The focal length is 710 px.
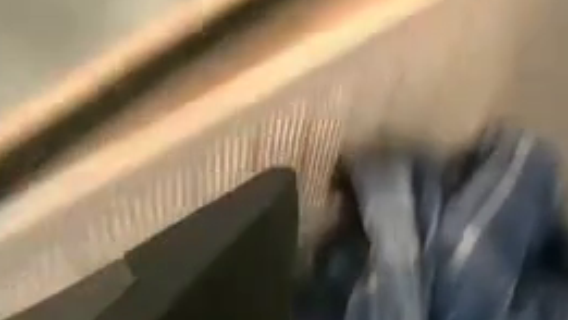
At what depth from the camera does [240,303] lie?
0.279 feet

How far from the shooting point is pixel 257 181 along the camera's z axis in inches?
3.90

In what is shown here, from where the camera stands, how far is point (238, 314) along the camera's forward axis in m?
0.085

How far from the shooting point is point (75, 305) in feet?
0.229
